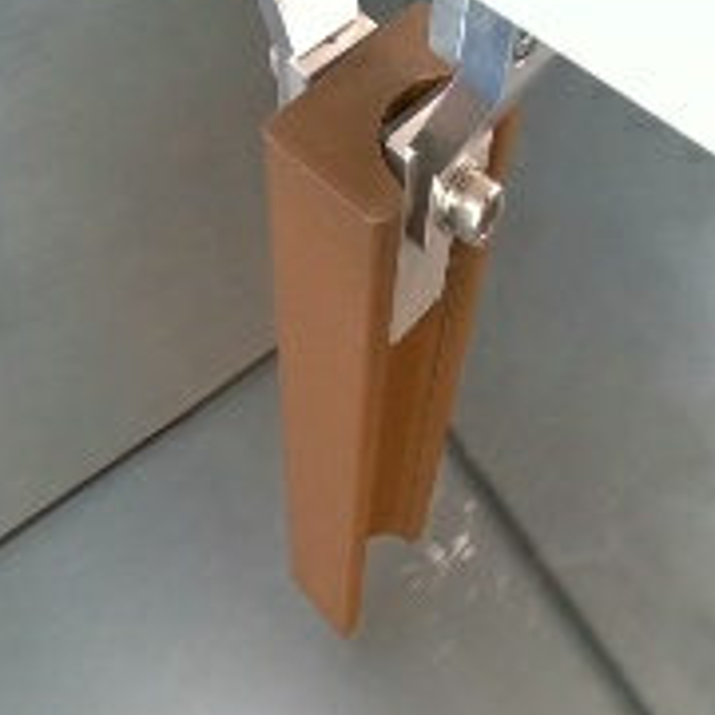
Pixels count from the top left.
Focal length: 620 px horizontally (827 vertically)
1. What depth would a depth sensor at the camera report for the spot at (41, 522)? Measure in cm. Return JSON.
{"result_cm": 32.8}
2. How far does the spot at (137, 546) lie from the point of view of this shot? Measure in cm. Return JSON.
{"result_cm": 32.6}
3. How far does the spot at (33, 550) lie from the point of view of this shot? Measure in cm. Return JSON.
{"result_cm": 32.1}
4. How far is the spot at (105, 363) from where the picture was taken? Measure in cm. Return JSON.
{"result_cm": 33.0}
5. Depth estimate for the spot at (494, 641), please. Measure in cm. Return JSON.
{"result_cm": 31.4}
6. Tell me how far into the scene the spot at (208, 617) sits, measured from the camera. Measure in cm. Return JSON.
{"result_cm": 31.1}
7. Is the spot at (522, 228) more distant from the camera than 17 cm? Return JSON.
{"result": true}
